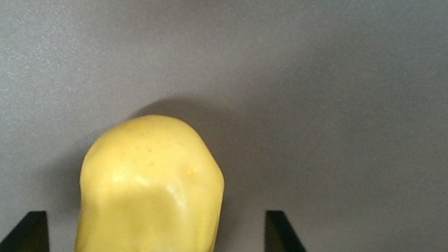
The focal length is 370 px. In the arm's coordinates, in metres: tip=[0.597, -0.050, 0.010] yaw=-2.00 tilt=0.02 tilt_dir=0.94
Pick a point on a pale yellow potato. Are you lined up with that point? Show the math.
Pale yellow potato: at (151, 179)
Going straight down, the gripper lands at: (157, 235)
Offset right in the image ≈ 0.002 m
Offset up in the image ≈ 0.035 m
Image right, in the arm's axes = (cos(yaw), sin(yaw)) = (cos(-2.00), sin(-2.00)) = (-0.416, -0.909)
Image up, in the arm's axes = (-sin(yaw), cos(yaw)) = (0.909, -0.416)
Move = offset right * image right + offset up * image up = 0.002 * (-0.416, -0.909) + 0.035 * (0.909, -0.416) = (0.031, -0.016) m
Goal = tip + move = (0.597, -0.050) + (0.031, -0.016) = (0.628, -0.066) m
Distance to move = sqrt(0.031^2 + (-0.016)^2) = 0.035 m
Lined up (within 0.02 m)? 0.035 >= 0.02, so no
